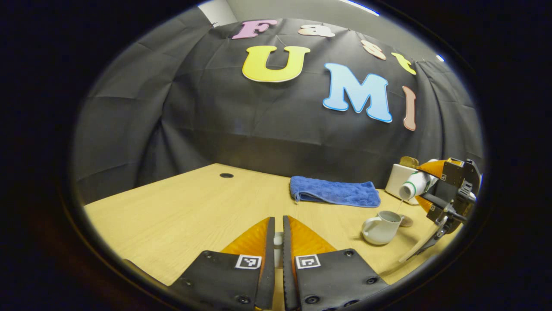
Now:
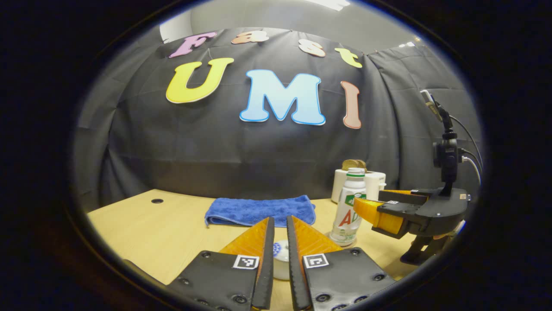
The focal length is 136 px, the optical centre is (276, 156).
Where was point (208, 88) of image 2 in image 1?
[291, 72]
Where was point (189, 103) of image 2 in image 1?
[272, 83]
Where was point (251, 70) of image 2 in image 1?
[327, 62]
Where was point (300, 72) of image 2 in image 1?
[371, 72]
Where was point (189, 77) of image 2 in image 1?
[267, 59]
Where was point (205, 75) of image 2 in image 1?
[285, 60]
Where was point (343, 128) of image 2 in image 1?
[403, 129]
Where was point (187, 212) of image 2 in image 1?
[265, 188]
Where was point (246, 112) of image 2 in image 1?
[328, 100]
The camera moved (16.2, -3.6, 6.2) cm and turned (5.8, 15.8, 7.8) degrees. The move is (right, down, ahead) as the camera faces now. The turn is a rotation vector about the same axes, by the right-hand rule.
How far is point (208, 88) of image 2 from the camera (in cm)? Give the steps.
Same point in image 1: (291, 72)
Lens distortion: too large to triangulate
Depth: about 47.6 cm
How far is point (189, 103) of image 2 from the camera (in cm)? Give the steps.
Same point in image 1: (272, 83)
Lens distortion: too large to triangulate
Depth: about 46.5 cm
